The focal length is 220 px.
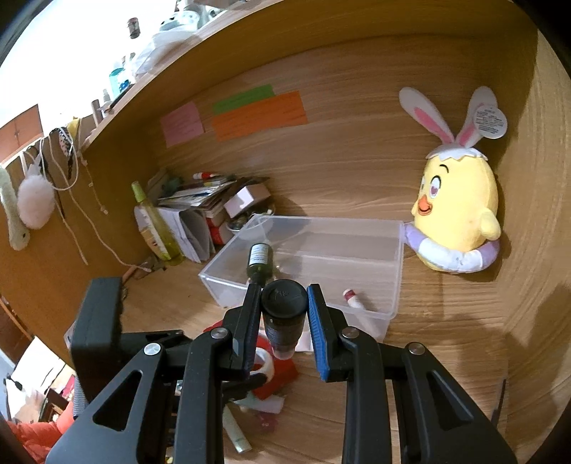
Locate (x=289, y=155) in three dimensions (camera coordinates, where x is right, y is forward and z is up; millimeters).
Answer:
(17, 410, 160)

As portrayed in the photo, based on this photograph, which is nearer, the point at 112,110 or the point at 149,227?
the point at 112,110

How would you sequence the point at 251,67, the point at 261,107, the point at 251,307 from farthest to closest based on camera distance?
1. the point at 261,107
2. the point at 251,67
3. the point at 251,307

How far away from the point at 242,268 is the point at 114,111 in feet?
1.119

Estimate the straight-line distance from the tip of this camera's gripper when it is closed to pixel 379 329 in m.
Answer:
0.139

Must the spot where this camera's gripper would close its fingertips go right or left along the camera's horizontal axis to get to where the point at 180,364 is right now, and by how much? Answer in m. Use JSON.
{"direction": "left", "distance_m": 0.037}

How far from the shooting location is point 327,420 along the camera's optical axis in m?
0.165

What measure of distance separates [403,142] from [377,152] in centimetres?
5.2

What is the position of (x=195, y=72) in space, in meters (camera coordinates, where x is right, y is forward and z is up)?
(-0.119, 0.225, 0.227)

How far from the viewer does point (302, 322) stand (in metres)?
0.115

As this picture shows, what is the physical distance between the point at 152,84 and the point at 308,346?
378mm

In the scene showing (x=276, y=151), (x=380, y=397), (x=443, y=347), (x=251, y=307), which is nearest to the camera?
(x=380, y=397)

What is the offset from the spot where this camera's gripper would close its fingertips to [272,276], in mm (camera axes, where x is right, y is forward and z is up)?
(-15, 214, -25)

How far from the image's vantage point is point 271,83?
330 millimetres

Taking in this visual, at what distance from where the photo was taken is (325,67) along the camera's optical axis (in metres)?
0.279

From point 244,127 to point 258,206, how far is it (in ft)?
0.562

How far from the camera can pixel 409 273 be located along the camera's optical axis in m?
0.293

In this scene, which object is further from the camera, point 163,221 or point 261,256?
point 163,221

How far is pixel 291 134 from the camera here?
382 mm

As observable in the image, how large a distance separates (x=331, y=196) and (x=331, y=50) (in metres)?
0.280

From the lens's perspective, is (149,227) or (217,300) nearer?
(217,300)

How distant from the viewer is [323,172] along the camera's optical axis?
40.4 centimetres

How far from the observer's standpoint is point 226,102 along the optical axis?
0.382m

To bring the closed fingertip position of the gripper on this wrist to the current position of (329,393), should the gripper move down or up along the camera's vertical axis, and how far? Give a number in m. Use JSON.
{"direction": "down", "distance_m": 0.133}

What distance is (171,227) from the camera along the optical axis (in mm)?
439

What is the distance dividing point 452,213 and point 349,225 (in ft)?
0.518

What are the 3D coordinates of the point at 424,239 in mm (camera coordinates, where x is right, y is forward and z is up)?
(178, 232, -3)
